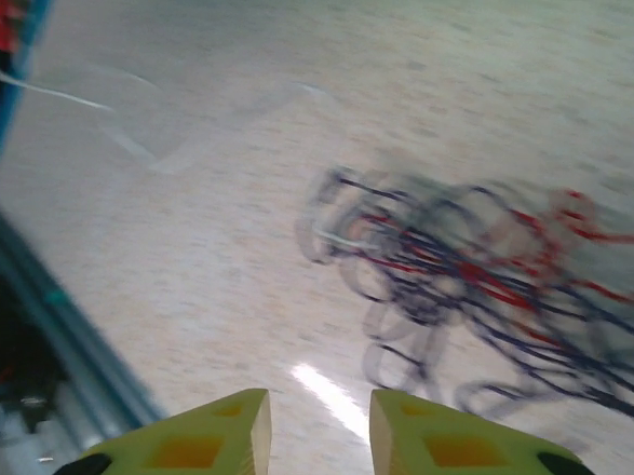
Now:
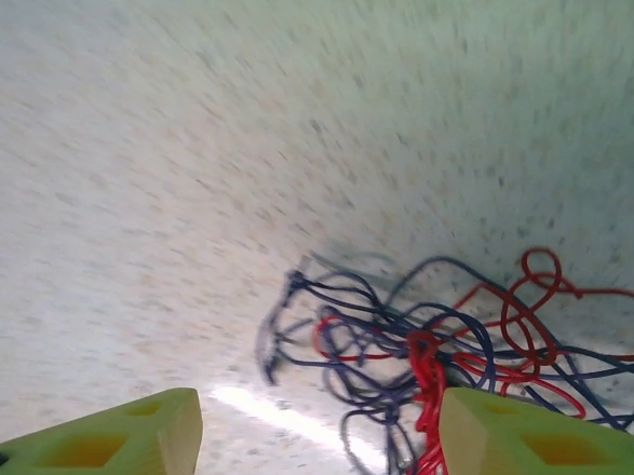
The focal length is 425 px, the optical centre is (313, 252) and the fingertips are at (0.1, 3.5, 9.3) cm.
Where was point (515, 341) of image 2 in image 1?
[536, 271]
